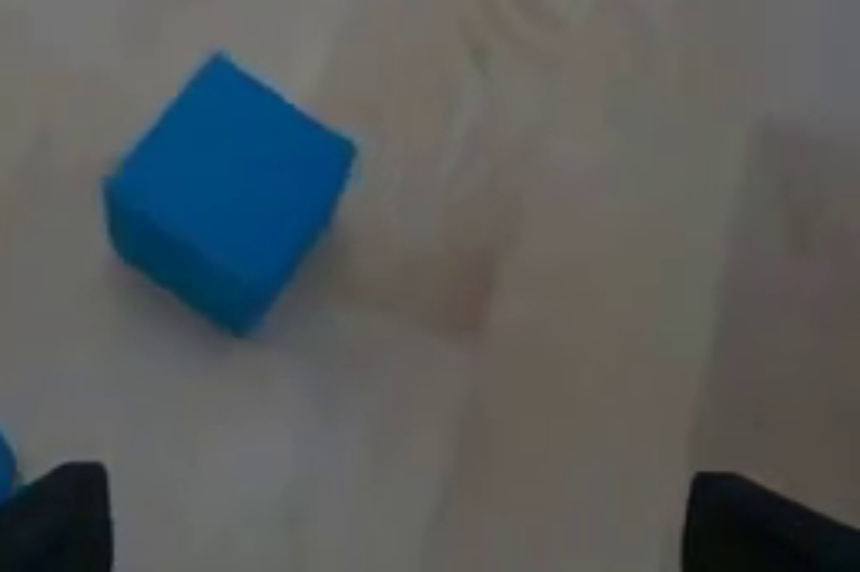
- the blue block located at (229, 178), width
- 1.2 inches, roughly.
